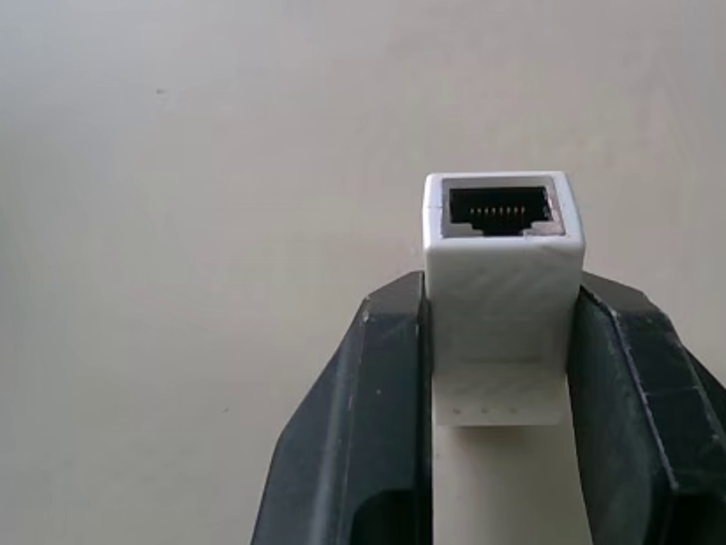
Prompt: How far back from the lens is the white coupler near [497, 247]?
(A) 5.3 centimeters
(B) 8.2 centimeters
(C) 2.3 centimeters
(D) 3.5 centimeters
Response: (B) 8.2 centimeters

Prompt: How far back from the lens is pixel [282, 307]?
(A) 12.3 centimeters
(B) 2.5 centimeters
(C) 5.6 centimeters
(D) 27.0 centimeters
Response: (A) 12.3 centimeters

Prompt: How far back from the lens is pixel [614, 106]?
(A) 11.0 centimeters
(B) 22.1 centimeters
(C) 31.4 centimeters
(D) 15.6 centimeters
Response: (D) 15.6 centimeters

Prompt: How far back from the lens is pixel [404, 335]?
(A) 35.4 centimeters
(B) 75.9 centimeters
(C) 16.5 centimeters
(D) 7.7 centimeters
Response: (D) 7.7 centimeters

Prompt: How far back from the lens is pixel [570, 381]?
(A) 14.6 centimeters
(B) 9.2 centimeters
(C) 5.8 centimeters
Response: (B) 9.2 centimeters

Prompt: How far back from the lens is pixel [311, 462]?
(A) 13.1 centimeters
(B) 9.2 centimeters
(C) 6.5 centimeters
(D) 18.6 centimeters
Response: (C) 6.5 centimeters

